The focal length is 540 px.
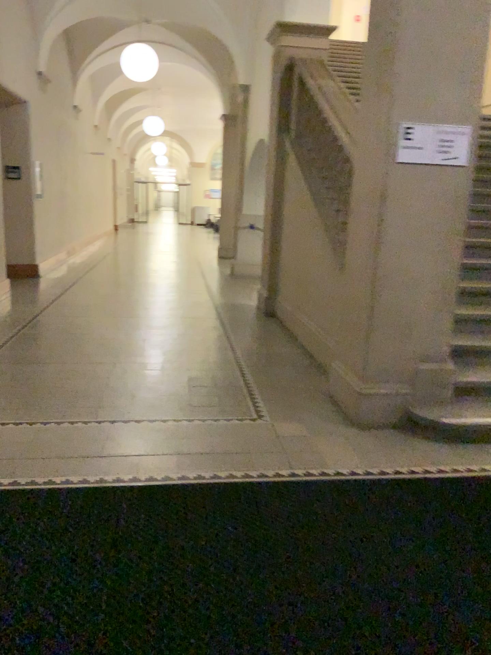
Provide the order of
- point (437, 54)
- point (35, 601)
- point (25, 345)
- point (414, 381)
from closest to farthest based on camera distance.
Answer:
point (35, 601) → point (437, 54) → point (414, 381) → point (25, 345)

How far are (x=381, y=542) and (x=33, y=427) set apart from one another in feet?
6.74

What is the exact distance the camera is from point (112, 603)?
184 cm

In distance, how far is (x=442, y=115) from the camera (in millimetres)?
3105

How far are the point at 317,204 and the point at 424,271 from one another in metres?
1.80

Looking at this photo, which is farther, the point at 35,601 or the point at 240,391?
the point at 240,391

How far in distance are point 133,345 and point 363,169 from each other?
258 cm

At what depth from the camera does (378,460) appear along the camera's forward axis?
2.95 metres

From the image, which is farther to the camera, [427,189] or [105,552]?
[427,189]

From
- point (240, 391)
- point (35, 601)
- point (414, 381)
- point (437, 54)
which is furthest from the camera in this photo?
point (240, 391)

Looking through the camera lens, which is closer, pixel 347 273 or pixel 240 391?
pixel 347 273

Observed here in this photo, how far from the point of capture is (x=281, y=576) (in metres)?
2.03

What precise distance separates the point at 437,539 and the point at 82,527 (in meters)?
1.49

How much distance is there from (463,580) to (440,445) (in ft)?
3.94

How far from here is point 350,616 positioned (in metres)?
1.84

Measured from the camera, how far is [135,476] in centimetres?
267

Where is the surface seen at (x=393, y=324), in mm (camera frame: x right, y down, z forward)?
(921, 29, 3342)

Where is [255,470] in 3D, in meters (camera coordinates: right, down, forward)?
(0.06, 0.77, 2.79)

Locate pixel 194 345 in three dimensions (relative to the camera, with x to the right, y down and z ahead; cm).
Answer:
(-46, 23, 495)

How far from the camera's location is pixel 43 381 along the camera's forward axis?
12.9ft

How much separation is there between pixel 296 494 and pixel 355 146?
7.09 ft

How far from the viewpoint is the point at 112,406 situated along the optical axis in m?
3.52

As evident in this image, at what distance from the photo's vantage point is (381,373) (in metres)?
3.40
